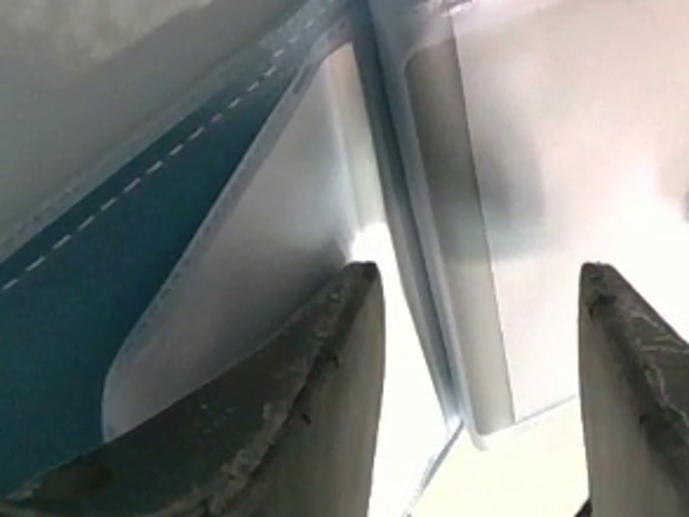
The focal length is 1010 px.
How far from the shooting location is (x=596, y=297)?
0.123m

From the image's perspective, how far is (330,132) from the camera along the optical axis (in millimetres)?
134

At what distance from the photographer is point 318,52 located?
12.8cm

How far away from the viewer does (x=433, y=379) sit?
180mm

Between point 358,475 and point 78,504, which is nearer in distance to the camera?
point 78,504

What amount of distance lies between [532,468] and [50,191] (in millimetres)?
166

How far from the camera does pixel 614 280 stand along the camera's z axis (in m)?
0.129

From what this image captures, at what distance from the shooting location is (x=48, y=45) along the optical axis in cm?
10.2

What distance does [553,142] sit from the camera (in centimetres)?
14.2

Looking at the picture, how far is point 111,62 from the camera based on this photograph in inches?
4.27

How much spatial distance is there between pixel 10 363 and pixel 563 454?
0.177 m

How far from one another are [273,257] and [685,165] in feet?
0.223

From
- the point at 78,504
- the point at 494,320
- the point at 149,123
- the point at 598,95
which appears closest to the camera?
the point at 78,504

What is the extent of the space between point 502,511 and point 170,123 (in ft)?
0.510

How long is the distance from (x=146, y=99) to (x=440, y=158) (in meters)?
0.042

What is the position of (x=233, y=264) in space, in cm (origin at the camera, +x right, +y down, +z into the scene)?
(-1.3, 0.0, 13.0)

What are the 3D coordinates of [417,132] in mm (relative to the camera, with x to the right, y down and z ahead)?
(10, -17, 133)

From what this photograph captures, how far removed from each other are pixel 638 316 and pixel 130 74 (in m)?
0.062

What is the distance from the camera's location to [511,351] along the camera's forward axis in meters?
0.166

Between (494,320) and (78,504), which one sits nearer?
(78,504)

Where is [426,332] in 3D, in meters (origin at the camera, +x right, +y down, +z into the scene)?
(0.014, 0.012, 0.168)

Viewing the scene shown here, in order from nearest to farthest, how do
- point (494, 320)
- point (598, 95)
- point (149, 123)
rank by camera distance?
point (149, 123), point (598, 95), point (494, 320)

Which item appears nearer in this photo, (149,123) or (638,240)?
(149,123)
